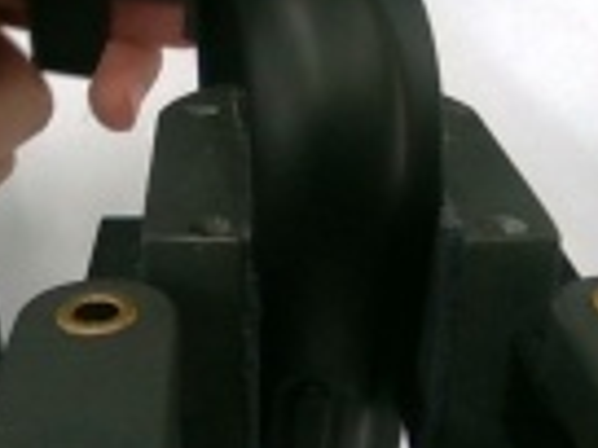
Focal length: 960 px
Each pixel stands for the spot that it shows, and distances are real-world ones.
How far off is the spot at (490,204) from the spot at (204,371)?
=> 2.8 centimeters
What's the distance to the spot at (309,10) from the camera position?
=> 7.8 centimeters
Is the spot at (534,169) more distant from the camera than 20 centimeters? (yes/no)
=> yes
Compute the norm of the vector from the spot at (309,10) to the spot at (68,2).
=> 13.9 centimeters
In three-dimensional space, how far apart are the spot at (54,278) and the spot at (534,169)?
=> 17.1 centimeters
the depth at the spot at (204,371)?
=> 8.0 centimeters
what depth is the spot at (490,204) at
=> 8.4 centimeters
